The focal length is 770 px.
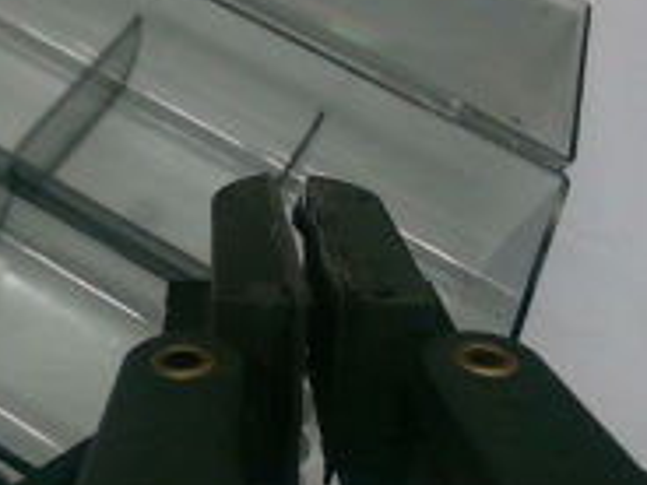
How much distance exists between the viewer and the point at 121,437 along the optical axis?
0.204 ft

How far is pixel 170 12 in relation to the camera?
216 mm

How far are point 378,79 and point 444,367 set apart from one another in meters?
0.142

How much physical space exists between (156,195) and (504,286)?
9.6 cm

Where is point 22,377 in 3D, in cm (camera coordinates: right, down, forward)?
(-7.3, 3.3, 17.9)

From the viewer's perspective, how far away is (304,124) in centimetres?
23.3

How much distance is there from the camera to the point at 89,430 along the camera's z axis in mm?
179

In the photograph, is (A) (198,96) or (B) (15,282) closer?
(B) (15,282)

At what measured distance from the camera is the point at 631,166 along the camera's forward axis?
27.5cm

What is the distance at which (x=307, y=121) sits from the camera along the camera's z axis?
0.758 feet

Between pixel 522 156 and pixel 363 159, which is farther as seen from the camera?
pixel 363 159

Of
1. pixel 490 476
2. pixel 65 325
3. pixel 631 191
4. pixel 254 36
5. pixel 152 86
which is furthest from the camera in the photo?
pixel 631 191

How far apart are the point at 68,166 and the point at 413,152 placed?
9.9 centimetres

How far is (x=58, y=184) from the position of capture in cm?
18.9

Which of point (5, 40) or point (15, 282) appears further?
point (5, 40)

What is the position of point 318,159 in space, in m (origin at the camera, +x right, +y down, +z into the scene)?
(-0.002, -0.025, 0.230)

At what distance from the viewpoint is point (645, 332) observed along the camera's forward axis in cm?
24.1

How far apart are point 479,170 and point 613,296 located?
0.063 meters

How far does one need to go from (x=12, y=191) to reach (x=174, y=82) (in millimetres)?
62

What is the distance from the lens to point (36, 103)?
217mm

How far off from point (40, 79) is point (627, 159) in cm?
19.8

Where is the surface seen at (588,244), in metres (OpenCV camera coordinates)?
(0.082, 0.000, 0.252)

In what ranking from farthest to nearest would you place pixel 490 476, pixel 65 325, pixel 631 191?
1. pixel 631 191
2. pixel 65 325
3. pixel 490 476
